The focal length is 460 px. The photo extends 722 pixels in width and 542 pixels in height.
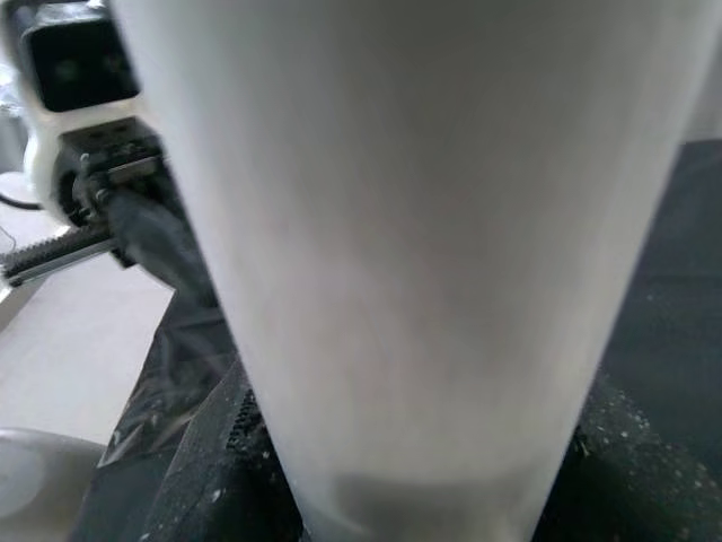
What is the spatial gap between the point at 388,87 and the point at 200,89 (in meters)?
0.016

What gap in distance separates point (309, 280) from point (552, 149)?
26 mm

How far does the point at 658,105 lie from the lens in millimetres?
39

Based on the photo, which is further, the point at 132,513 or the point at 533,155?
the point at 132,513

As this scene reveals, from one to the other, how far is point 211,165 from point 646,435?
6.5 centimetres

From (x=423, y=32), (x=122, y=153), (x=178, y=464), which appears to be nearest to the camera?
(x=423, y=32)

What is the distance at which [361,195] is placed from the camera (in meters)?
0.041

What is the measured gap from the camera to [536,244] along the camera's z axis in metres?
0.043

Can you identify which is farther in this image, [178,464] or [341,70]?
[178,464]

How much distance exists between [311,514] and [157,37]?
6.0 cm

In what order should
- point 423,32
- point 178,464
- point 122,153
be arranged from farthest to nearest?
point 122,153 → point 178,464 → point 423,32

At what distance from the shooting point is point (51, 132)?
0.187 metres

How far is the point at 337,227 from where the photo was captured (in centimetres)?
4.3

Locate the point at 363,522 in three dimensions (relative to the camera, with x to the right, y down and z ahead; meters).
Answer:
(0.001, 0.033, 0.059)

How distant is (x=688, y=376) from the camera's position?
0.223 meters

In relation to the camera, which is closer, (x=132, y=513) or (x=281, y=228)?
(x=281, y=228)

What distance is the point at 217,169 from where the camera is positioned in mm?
43

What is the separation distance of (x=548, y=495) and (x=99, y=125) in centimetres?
20.7

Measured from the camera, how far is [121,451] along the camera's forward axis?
0.225m

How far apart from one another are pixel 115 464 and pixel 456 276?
238 mm

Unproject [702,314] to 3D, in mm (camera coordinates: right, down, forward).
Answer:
(191, 28, 250)

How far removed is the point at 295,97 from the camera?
3.8 centimetres

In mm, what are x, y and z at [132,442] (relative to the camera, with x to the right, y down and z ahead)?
(-112, 88, 226)
